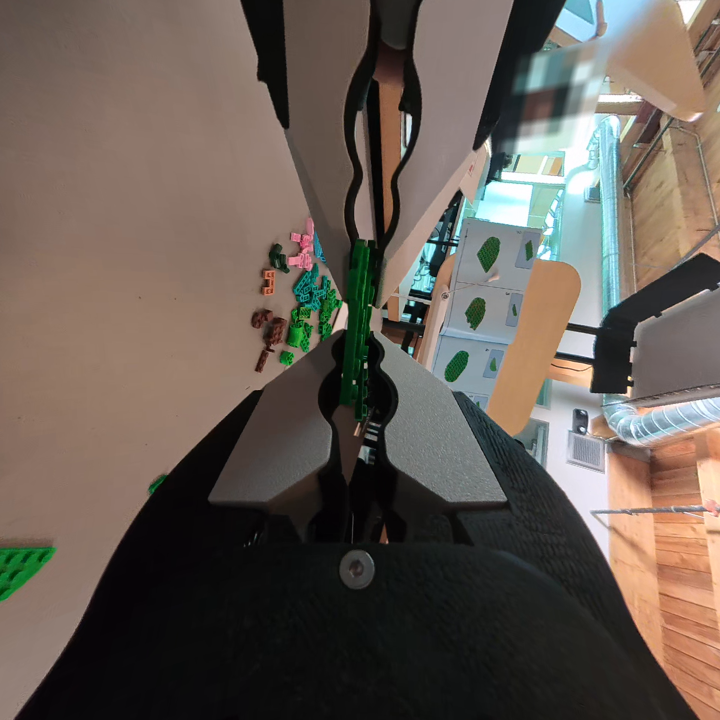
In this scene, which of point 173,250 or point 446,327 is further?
point 446,327

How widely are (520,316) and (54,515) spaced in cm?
58.4

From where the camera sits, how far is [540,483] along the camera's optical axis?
0.07 metres

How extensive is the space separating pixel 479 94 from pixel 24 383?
219 millimetres

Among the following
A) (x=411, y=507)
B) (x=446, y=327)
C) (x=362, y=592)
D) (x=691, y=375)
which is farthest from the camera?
(x=691, y=375)

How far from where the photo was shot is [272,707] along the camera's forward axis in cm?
3.7

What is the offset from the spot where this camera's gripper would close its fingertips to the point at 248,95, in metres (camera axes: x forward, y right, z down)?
(0.073, -0.083, -0.184)

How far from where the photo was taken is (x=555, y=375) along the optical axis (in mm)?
2854

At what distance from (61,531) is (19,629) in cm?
5.2

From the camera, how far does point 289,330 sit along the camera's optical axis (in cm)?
36.7

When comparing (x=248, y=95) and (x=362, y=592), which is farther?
(x=248, y=95)

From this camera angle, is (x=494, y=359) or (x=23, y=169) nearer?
(x=23, y=169)

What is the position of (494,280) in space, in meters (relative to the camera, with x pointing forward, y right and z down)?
(0.494, 0.221, -0.130)

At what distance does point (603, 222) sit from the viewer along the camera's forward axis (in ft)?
14.00

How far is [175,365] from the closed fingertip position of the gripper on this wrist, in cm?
15.3

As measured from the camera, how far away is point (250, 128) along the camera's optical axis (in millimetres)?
235

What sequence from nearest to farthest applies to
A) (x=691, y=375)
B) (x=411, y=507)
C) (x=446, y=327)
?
(x=411, y=507) → (x=446, y=327) → (x=691, y=375)

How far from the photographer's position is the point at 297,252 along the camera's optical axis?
346 millimetres

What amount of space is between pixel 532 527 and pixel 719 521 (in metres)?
3.52

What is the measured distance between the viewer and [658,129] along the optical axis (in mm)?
4580

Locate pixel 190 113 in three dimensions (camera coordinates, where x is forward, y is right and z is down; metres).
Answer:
(0.187, -0.105, -0.153)

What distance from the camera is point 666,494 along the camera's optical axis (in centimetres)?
311.4

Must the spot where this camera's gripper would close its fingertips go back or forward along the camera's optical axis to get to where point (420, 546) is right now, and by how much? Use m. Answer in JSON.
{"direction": "back", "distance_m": 0.100}

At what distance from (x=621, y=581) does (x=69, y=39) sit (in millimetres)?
4608

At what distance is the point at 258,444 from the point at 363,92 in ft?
0.41

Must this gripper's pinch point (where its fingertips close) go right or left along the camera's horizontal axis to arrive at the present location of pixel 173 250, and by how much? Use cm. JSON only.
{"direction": "left", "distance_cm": 12.2}

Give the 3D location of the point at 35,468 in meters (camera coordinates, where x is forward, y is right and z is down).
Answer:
(0.154, -0.166, 0.055)
